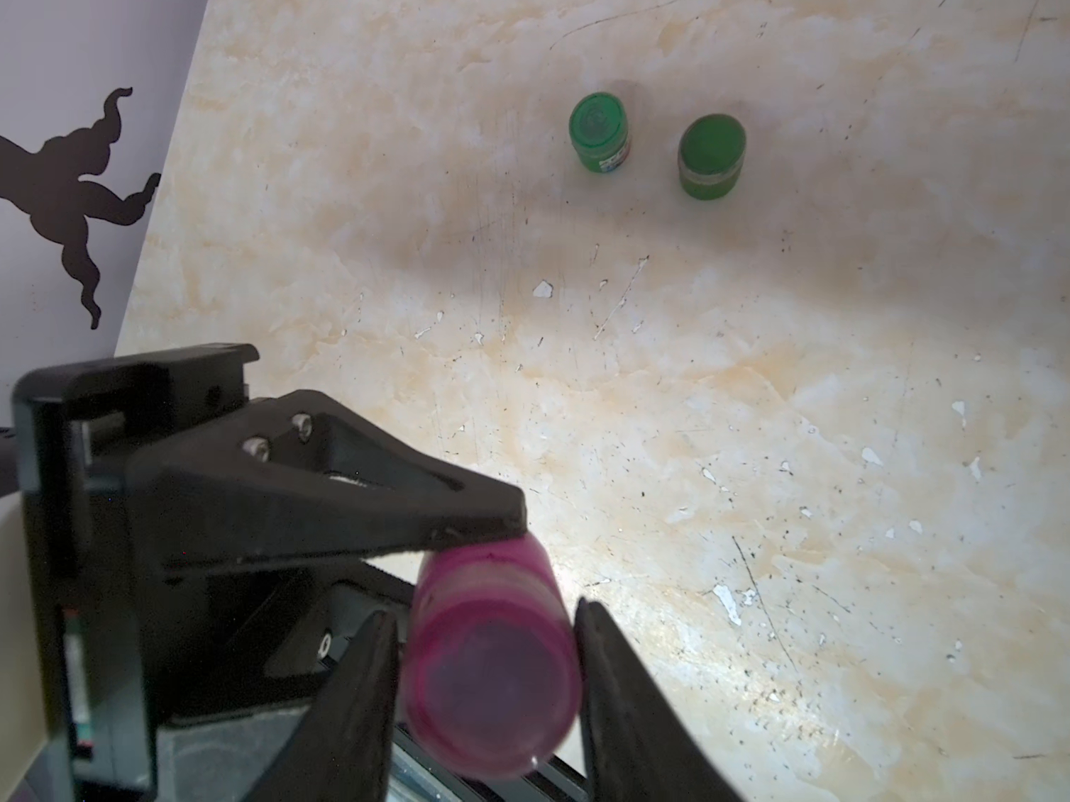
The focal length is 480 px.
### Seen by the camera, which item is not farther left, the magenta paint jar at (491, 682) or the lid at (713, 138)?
the lid

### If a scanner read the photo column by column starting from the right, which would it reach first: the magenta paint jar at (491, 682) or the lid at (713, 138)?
the lid

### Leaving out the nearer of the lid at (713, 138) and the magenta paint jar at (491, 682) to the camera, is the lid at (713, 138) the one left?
yes

